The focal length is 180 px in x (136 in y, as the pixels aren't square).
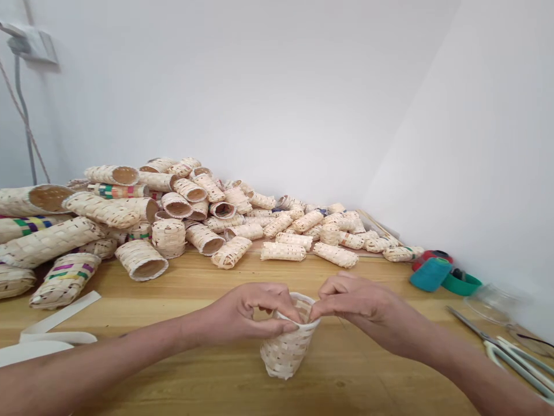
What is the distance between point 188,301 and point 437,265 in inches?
20.96

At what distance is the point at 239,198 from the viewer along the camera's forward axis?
1.902 feet

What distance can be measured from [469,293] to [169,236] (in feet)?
2.39

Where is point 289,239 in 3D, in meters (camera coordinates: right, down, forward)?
(0.037, 0.123, 0.531)

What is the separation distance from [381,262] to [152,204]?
696mm

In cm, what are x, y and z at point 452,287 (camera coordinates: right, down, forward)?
(43.7, 26.2, 45.6)

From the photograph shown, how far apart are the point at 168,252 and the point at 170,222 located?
0.310 feet

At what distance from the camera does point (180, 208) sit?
1.694ft

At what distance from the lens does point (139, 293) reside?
0.32 m

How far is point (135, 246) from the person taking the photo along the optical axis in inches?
14.45

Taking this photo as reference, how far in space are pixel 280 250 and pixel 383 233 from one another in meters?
0.43

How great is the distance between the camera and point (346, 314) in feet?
0.66

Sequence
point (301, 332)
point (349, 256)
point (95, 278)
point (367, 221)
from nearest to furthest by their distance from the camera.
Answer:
point (301, 332) → point (95, 278) → point (349, 256) → point (367, 221)

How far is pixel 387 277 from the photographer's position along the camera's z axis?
0.49 meters

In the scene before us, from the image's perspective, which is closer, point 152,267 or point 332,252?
point 152,267

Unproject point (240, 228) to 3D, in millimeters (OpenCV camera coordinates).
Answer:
(-103, 79, 519)

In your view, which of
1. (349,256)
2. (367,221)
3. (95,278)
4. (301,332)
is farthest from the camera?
(367,221)

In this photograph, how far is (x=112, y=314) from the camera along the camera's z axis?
0.28 m

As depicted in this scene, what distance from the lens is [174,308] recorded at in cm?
30.1

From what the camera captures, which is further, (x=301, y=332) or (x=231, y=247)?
(x=231, y=247)

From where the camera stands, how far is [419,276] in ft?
1.43

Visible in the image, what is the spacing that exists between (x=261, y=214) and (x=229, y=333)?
1.687 ft
